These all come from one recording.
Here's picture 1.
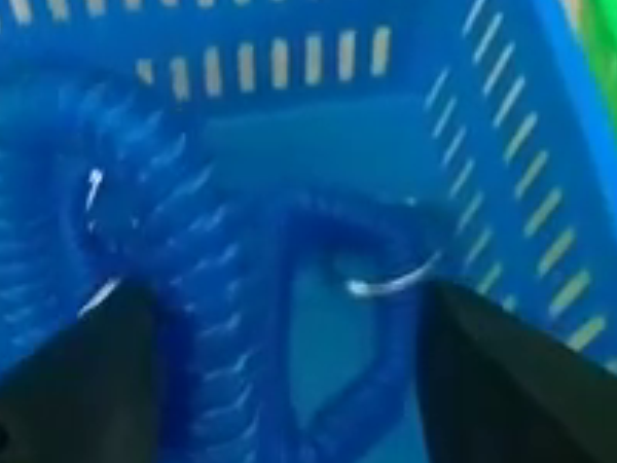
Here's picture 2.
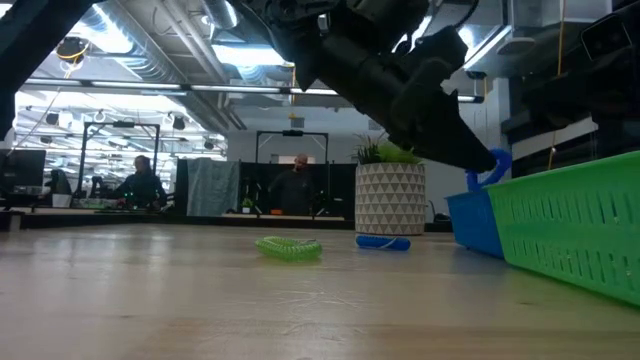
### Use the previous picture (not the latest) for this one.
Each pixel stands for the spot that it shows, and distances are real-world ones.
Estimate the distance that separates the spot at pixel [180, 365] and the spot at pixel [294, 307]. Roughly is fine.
8 cm

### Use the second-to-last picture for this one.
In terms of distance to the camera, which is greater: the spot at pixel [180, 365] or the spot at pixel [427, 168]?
The spot at pixel [427, 168]

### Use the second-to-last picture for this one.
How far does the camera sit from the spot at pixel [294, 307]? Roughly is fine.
20 cm

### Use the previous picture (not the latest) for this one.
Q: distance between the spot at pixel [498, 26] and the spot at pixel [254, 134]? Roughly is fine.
6 cm

